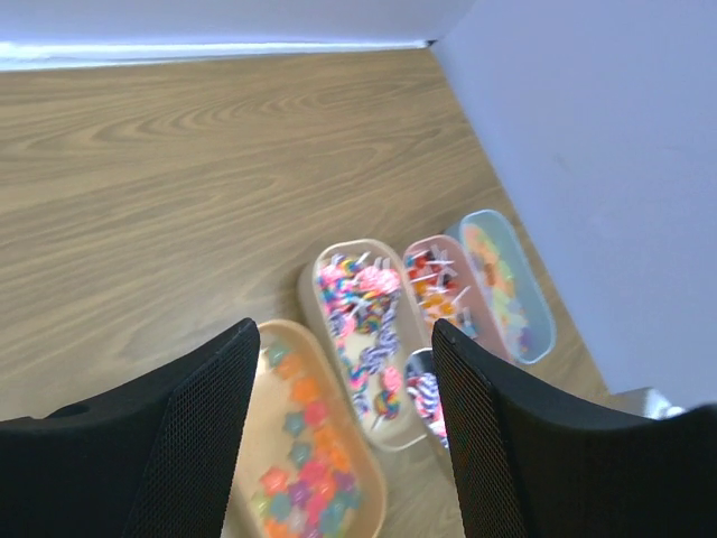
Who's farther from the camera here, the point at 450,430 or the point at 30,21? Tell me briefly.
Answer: The point at 30,21.
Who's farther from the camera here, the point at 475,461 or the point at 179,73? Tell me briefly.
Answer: The point at 179,73.
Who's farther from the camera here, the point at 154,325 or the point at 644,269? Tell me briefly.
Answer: The point at 644,269.
